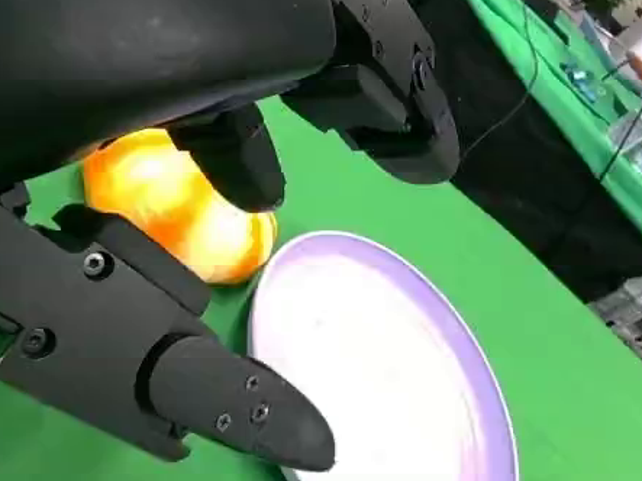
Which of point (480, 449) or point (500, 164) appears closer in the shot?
point (480, 449)

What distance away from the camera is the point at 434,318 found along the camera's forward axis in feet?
1.259

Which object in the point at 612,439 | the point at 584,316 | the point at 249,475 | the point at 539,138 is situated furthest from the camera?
the point at 539,138

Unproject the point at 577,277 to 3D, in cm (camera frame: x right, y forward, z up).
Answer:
(45.5, 99.5, -6.6)

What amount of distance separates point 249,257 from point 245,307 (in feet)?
0.107

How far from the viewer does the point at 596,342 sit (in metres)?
0.577

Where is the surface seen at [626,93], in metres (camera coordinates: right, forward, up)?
(0.645, 1.161, 0.312)

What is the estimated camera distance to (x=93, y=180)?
0.872 feet

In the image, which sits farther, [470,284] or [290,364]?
[470,284]

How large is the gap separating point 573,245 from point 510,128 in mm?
256

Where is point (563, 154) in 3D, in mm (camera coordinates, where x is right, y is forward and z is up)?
(370, 852, 133)

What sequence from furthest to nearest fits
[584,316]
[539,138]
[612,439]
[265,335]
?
[539,138] → [584,316] → [612,439] → [265,335]

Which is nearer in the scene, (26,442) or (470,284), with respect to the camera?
(26,442)

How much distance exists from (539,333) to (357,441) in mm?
275

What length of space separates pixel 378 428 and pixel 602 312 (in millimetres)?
876

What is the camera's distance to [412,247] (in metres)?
0.452

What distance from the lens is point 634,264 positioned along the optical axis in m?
0.959

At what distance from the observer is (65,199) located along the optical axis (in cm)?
27.1

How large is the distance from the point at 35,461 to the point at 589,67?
3.673ft

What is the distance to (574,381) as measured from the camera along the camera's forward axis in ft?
1.622

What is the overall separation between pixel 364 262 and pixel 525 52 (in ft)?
1.885

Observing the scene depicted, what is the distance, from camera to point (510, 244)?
0.585 meters

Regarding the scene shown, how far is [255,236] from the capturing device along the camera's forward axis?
28.8 centimetres
